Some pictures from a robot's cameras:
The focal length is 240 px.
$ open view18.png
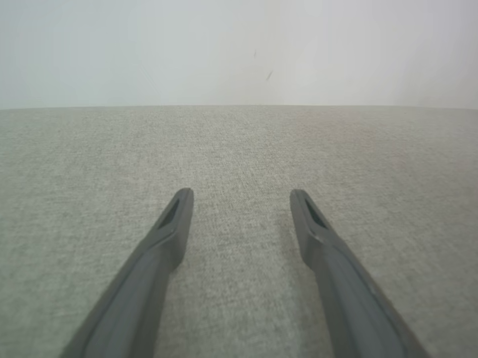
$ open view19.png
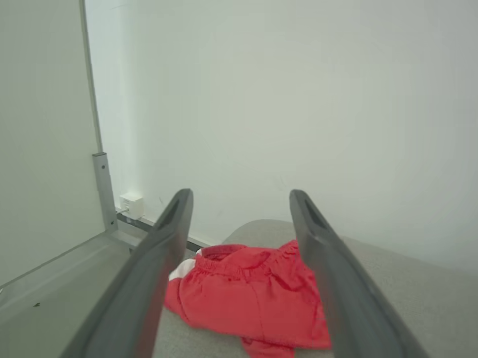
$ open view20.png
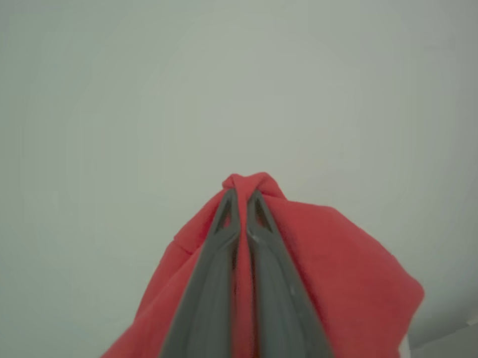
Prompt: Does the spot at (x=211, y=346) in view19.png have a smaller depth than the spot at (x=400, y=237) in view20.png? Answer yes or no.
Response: yes

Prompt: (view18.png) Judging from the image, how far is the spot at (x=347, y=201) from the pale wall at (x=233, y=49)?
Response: 15.1in

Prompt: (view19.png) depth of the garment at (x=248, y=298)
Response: 10.6in

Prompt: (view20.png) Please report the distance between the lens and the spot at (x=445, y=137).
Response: 19.2in

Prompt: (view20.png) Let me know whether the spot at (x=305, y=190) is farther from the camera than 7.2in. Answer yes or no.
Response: yes

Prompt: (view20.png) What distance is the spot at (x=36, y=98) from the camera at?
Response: 13.1in

